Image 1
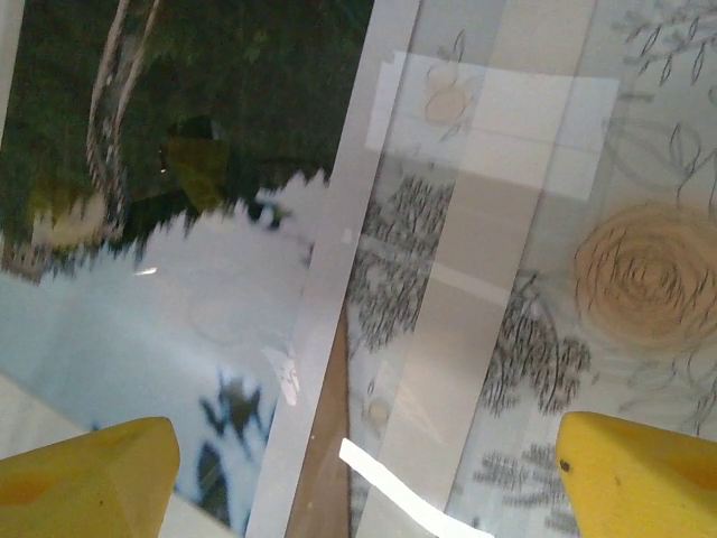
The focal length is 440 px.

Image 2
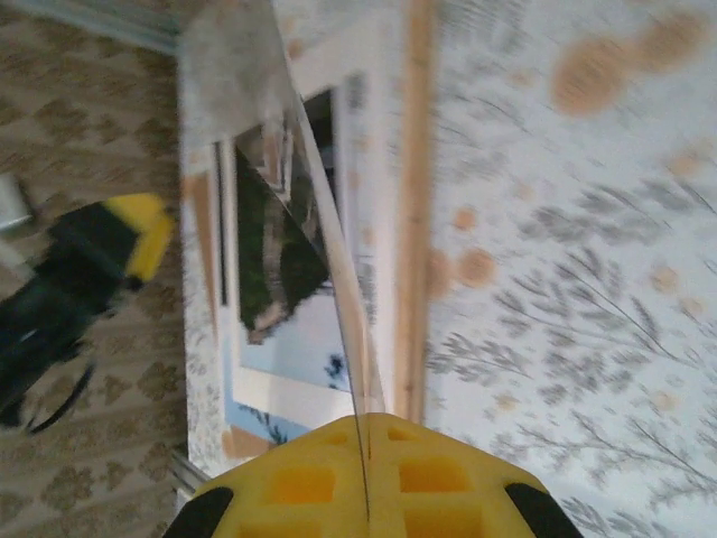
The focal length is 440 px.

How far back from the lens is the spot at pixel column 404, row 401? From the lens, the spot at pixel column 404, row 401 is about 357 mm away.
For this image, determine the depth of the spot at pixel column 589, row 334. From the viewpoint of this photo, the spot at pixel column 589, row 334 is 267 mm away.
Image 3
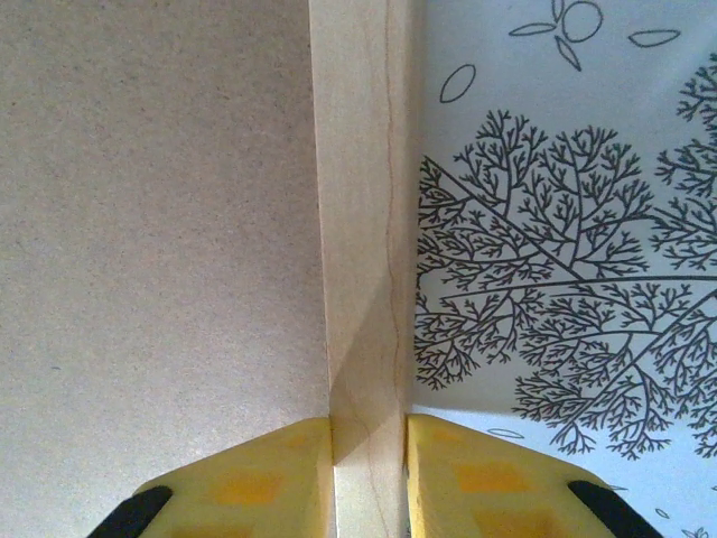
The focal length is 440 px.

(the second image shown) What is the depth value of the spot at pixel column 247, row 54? Relative to the camera, the spot at pixel column 247, row 54 sits at a depth of 556 mm.
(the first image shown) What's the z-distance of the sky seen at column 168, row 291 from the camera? The image puts the sky seen at column 168, row 291 at a depth of 185 mm.
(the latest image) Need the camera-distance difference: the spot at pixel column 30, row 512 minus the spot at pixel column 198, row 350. Relative to the spot at pixel column 198, row 350, the spot at pixel column 30, row 512 is further back by 36 mm.
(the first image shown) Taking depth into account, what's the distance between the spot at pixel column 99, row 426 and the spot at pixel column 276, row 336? From the spot at pixel column 99, row 426 to the spot at pixel column 276, row 336 it is 111 mm.
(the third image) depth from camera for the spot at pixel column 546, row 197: The depth at the spot at pixel column 546, row 197 is 78 mm.
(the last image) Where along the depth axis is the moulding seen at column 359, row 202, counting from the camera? The moulding seen at column 359, row 202 has a depth from the camera of 81 mm.
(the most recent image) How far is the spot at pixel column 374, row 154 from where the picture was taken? The estimated depth of the spot at pixel column 374, row 154 from the camera is 77 mm.
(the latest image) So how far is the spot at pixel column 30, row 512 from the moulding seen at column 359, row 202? distance from the spot at pixel column 30, row 512 to the moulding seen at column 359, row 202 is roughly 159 mm
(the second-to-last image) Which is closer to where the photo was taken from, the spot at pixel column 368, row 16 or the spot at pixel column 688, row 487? Between the spot at pixel column 688, row 487 and the spot at pixel column 368, row 16, the nearer to the camera turns out to be the spot at pixel column 688, row 487.
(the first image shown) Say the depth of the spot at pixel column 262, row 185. In camera coordinates, the spot at pixel column 262, row 185 has a depth of 165 mm.
